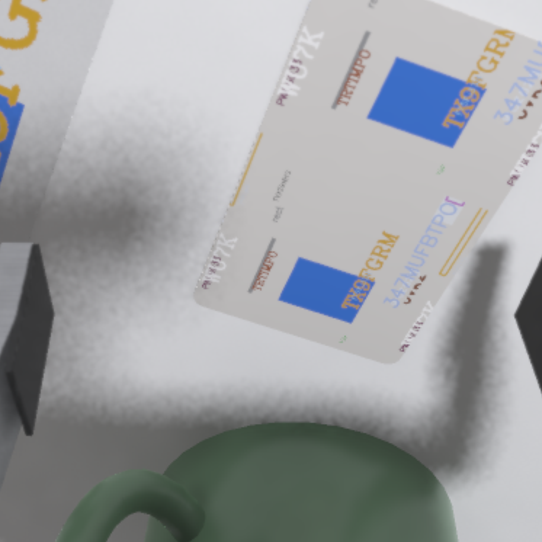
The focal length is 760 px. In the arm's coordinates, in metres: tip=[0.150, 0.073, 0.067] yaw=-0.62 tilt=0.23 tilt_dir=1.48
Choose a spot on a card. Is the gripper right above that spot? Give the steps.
Card: at (379, 164)
Spot straight below the gripper: (293, 207)
Offset right in the picture ~ 0.017 m
Offset up in the picture ~ 0.012 m
Picture right, in the arm's axes = (cos(yaw), sin(yaw)) = (cos(-0.62), sin(-0.62)) = (0.814, -0.581)
Picture up, in the arm's axes = (-sin(yaw), cos(yaw)) = (0.581, 0.814)
Move = offset right * picture right + offset up * picture up = 0.017 * (0.814, -0.581) + 0.012 * (0.581, 0.814) = (0.021, 0.000) m
Target = tip + move = (0.150, 0.073) + (0.021, 0.000) = (0.171, 0.073) m
Distance to move = sqrt(0.021**2 + 0.000**2) = 0.021 m
Lined up (within 0.02 m)? 0.021 >= 0.02, so no
